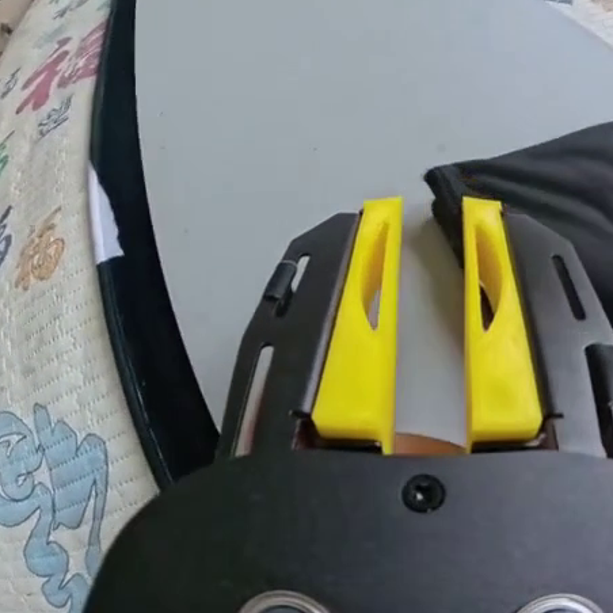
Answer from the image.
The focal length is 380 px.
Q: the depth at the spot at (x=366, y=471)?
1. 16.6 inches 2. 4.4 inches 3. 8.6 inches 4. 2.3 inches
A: 4
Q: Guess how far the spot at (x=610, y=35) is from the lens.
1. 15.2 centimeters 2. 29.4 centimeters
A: 2
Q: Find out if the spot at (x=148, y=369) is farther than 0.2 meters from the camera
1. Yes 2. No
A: 1
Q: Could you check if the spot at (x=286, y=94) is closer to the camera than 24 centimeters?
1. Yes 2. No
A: 2
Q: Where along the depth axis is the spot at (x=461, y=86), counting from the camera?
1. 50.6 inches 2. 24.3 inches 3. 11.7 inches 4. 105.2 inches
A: 3
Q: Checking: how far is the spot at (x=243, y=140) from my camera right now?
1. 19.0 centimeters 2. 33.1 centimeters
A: 2
